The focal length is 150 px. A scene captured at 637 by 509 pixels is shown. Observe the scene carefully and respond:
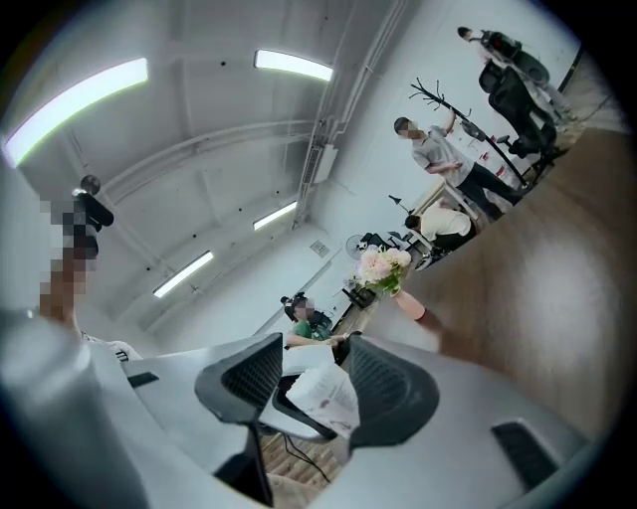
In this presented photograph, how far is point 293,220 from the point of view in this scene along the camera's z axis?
4.255 meters

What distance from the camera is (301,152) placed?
2.888 m

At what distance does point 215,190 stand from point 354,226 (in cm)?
332.2

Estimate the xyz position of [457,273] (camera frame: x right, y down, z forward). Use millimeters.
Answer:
(473, 47, 406)

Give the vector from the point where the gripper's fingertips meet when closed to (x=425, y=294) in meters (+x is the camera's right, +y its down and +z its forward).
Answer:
(0.419, 0.081, 0.398)

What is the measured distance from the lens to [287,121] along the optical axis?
197.1cm

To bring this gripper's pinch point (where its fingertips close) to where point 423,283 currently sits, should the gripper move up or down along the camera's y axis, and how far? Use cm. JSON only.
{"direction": "down", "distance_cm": 4.9}

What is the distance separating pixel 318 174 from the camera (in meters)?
3.023

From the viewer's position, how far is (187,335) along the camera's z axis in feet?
8.629

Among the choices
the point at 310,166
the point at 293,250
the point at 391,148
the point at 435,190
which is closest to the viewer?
the point at 435,190

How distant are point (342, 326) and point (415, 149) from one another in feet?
11.670

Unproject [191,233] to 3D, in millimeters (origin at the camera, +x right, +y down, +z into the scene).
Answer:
(-2275, -486, 2203)

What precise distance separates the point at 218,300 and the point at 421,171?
16.797 feet

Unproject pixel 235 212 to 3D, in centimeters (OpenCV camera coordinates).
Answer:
(-169.0, -97.4, 274.9)

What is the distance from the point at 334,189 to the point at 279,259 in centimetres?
240.3

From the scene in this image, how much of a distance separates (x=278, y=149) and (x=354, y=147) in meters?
1.583

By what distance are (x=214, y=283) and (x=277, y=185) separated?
9.283ft

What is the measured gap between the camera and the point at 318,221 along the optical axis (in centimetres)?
480.4

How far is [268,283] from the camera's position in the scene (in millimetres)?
3677

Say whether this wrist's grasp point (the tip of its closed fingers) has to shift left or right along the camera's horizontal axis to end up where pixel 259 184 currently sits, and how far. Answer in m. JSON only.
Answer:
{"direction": "left", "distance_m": 1.193}

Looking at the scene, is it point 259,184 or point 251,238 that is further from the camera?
point 251,238

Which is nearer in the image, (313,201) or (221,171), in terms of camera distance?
(221,171)

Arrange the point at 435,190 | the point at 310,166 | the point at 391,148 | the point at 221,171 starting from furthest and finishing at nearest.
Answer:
the point at 310,166 > the point at 391,148 > the point at 221,171 > the point at 435,190

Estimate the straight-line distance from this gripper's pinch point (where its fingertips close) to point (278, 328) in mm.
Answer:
3671

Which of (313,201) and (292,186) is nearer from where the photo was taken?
(292,186)

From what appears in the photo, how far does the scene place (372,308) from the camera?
9.533ft

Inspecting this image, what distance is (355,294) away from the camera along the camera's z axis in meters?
3.635
